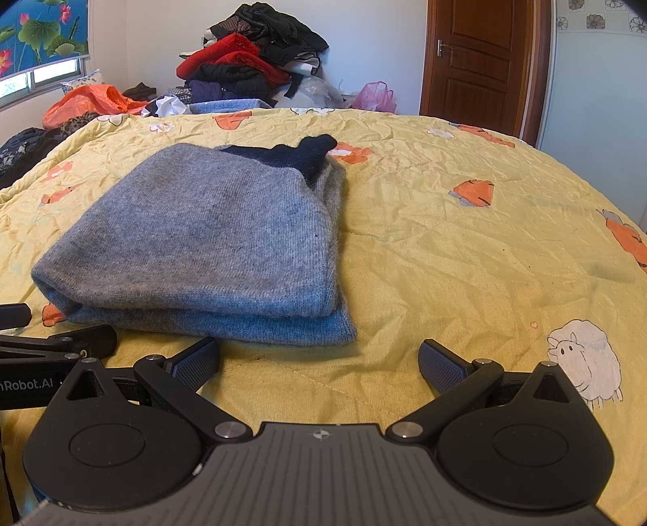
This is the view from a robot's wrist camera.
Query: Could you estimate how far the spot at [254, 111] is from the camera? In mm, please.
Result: It's about 620 mm away.
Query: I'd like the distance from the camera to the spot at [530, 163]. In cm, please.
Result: Its depth is about 44.4 cm.
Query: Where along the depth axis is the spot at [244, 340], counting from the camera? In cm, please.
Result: I'd estimate 14.1 cm.
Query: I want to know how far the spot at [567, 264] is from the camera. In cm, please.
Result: Its depth is about 19.7 cm.
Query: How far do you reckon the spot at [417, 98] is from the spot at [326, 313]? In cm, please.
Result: I'd say 241.5 cm.
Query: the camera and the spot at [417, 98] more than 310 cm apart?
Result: Nope.
